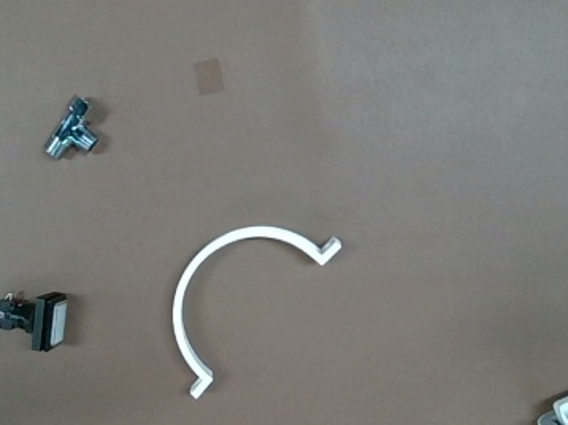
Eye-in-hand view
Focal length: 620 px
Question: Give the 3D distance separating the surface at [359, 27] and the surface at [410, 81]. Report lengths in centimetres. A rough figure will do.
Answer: 7cm

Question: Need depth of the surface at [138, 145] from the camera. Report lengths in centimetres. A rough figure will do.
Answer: 56cm

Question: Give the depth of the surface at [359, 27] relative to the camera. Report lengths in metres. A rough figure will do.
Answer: 0.57m

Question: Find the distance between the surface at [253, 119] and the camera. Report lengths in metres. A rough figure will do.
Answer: 0.57m

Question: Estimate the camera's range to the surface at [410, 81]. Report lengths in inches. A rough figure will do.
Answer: 23in

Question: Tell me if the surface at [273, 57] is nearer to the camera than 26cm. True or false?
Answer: false

